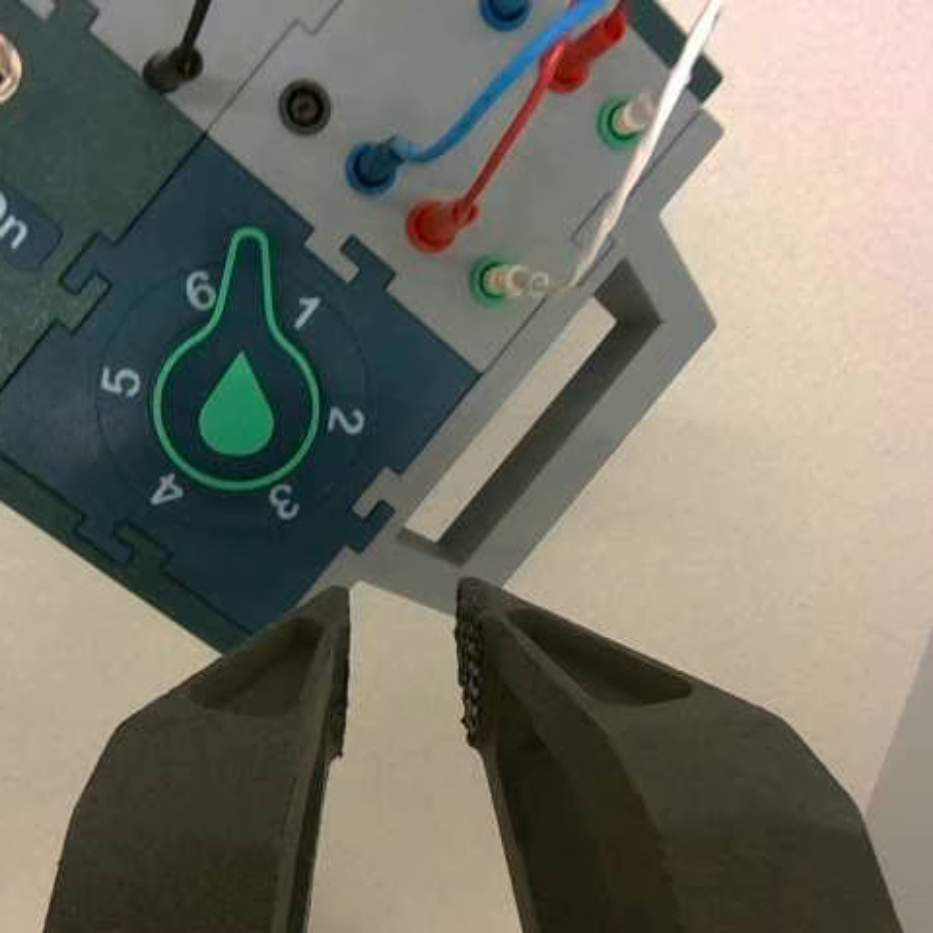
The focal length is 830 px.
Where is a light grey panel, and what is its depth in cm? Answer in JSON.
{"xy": [413, 107], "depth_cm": 22.0}
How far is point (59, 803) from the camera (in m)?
0.33
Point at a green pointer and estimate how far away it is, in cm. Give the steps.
Location: (238, 401)
Edges: (152, 392), (294, 344)
Size in the image = sqrt((294 - 152)**2 + (392 - 344)**2) = 150 px
True size ~ 3.7 cm
Depth = focal length * true size / size in the image = 830 * 3.7 / 150 = 20.5 cm
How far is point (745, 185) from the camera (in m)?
0.33
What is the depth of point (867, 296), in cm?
34.8
